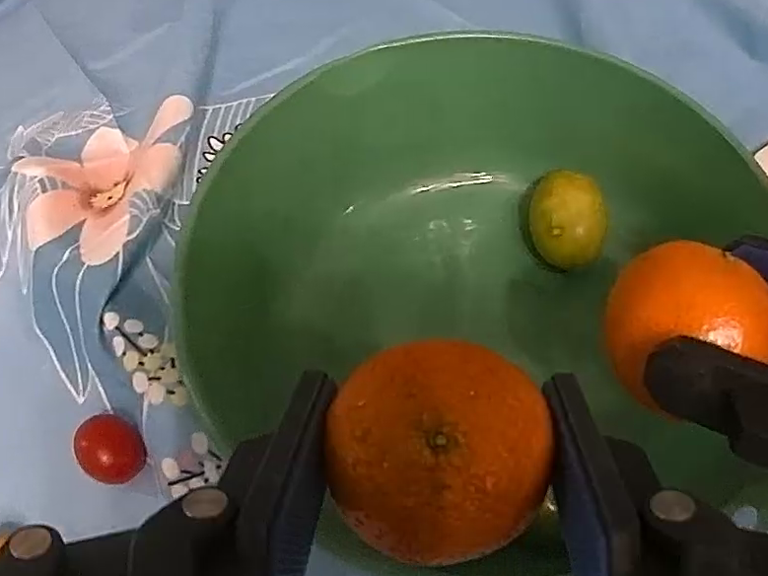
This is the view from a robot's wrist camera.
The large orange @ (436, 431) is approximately 0.04 m in width.
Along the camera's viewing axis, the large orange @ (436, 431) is 0.09 m out.
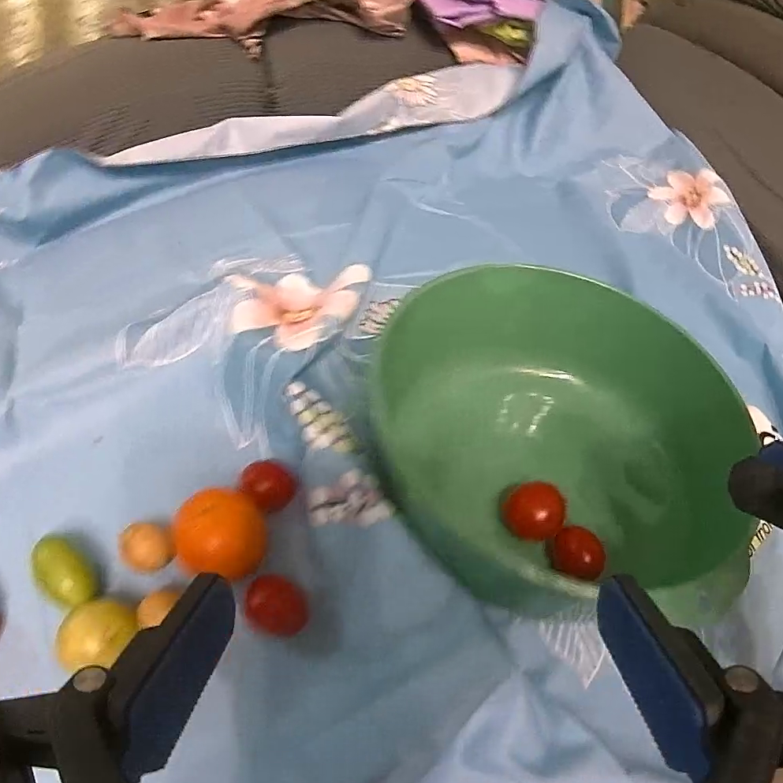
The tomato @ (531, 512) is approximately 0.03 m in width.
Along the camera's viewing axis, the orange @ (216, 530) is 0.20 m out.
